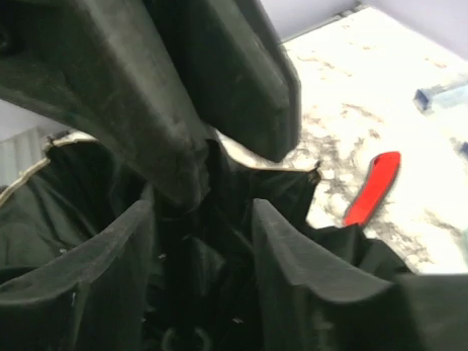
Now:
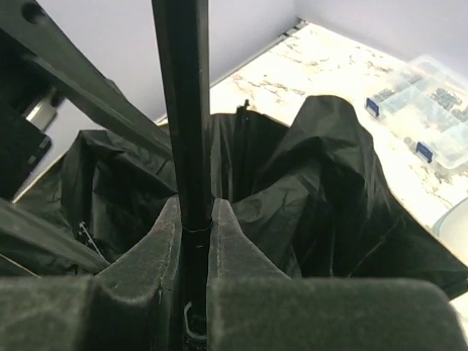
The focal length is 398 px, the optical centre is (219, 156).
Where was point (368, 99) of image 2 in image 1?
[418, 91]
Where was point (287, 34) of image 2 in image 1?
[342, 15]
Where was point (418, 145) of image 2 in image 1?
[465, 145]
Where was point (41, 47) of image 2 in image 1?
moved
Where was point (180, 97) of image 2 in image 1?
moved
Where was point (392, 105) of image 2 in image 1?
[443, 102]
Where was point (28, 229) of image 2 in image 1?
moved
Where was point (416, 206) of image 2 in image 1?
[450, 208]
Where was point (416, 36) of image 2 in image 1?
out of view
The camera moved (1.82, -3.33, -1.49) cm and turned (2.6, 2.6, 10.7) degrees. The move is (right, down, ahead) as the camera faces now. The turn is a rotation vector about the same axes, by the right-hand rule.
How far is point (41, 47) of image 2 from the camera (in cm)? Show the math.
Match in image 1: it moved, so can't triangulate
Depth ≈ 15.7 cm
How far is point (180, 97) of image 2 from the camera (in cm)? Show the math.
Match in image 1: it moved, so can't triangulate
Depth ≈ 7.6 cm
